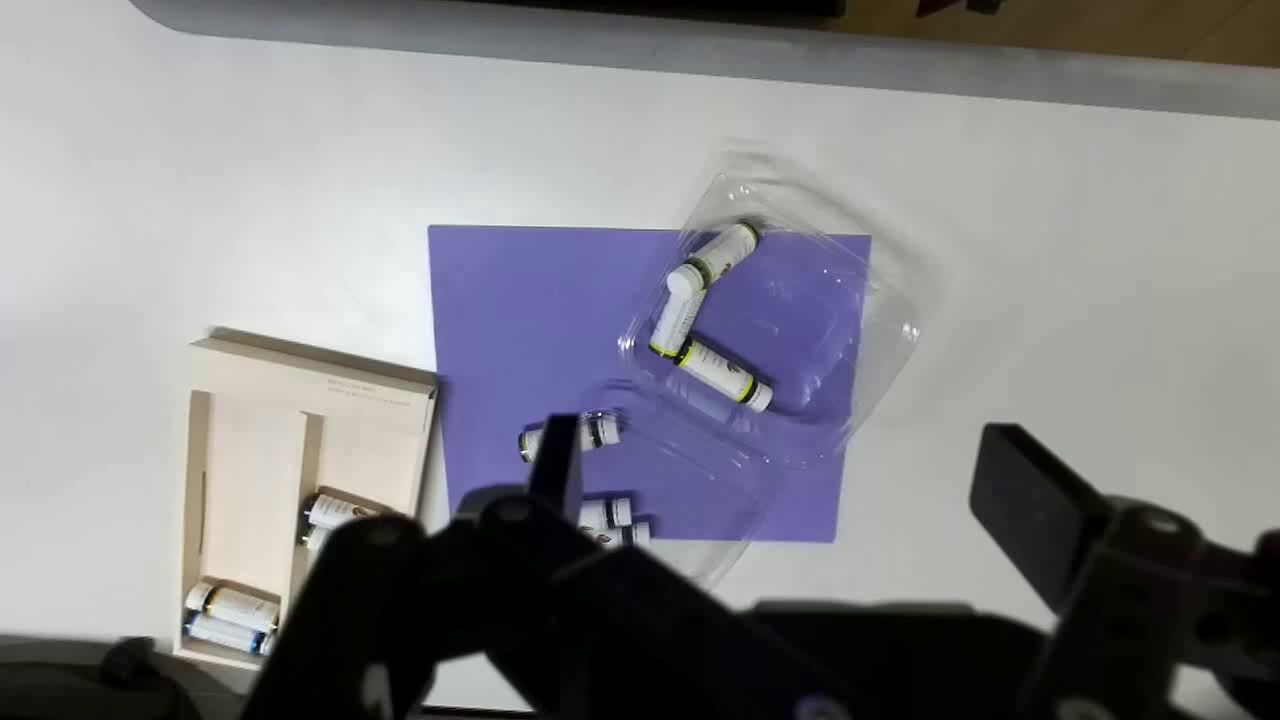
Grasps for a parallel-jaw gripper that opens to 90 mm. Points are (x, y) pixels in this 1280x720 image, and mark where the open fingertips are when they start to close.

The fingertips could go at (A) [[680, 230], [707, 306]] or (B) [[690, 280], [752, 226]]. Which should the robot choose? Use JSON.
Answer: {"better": "A", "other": "finger_hits_object"}

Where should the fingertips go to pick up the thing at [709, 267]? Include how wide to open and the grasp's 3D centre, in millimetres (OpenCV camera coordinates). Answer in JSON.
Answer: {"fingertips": [[699, 230], [727, 285]], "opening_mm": 44, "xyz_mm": [49, -75, 513]}

